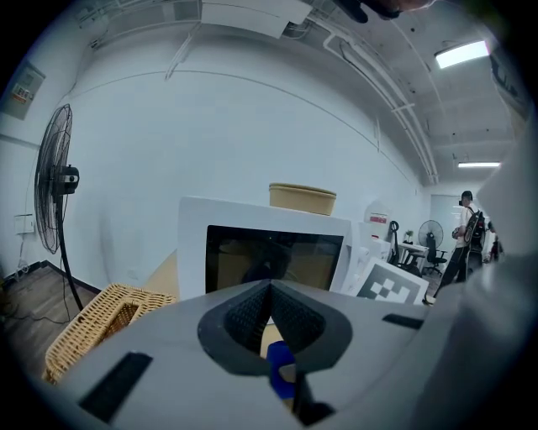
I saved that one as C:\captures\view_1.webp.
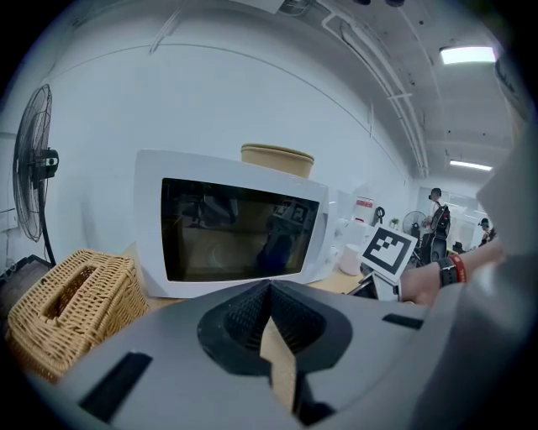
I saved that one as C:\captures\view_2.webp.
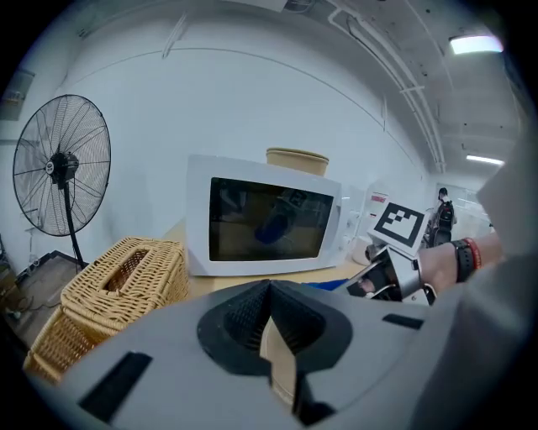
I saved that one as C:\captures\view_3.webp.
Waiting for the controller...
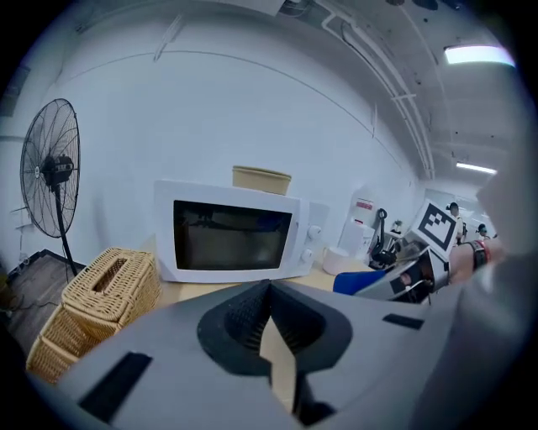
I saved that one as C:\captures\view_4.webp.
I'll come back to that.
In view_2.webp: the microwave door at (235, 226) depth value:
19.6 cm
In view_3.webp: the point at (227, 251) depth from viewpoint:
25.0 cm
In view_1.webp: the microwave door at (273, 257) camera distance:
21.1 cm
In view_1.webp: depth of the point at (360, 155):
134.9 cm
